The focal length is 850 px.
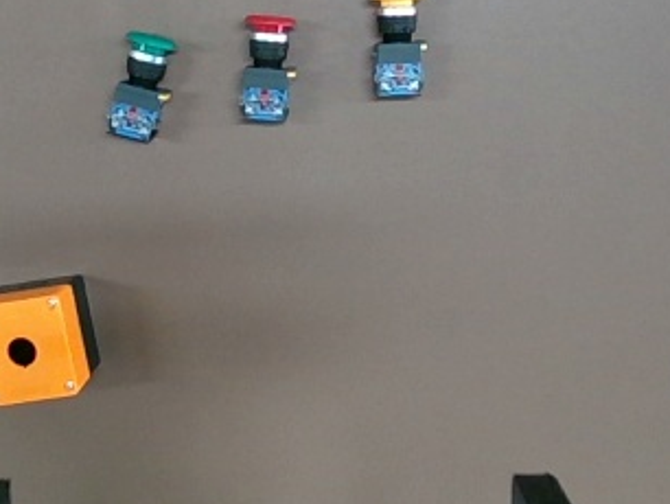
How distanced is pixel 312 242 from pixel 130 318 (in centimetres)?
16.0

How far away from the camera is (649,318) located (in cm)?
68.8

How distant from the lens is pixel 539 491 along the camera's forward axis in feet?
0.467

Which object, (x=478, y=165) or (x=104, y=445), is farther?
(x=104, y=445)

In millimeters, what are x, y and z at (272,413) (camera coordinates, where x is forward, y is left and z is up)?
(705, 51, -130)

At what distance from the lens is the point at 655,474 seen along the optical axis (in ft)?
2.358

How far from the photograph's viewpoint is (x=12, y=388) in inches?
24.92

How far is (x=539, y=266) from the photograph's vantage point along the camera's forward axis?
0.677m

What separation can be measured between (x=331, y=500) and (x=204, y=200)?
272 millimetres

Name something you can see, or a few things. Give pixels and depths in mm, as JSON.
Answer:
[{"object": "green button", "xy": [141, 84], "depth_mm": 625}]

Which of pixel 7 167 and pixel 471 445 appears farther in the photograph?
pixel 471 445

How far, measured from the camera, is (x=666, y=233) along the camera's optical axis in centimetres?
67.1

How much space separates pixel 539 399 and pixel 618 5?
31.8 cm

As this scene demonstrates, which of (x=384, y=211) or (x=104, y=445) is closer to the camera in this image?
(x=384, y=211)

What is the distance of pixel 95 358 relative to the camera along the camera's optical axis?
27.01 inches

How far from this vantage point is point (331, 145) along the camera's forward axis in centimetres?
65.5

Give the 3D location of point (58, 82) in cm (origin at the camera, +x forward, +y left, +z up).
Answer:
(64.3, 21.4, 13.2)

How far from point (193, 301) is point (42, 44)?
0.232 metres
